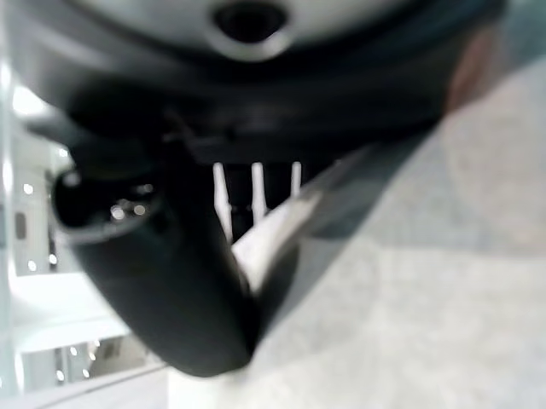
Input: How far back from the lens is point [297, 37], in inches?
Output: 1.7 inches.
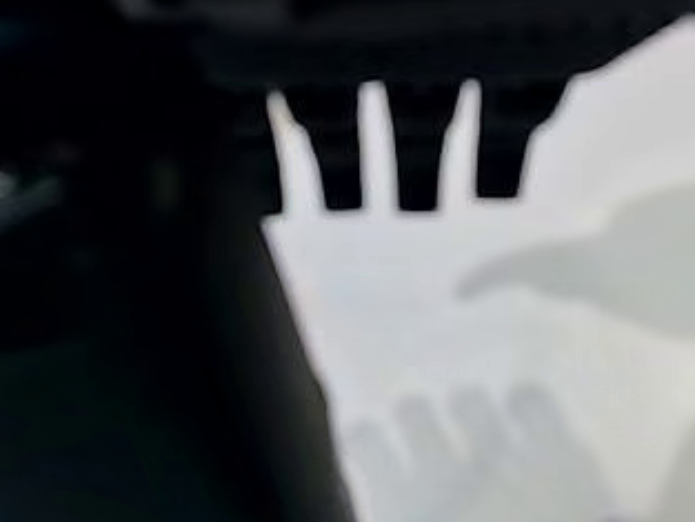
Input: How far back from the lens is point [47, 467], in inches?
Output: 3.2 inches.
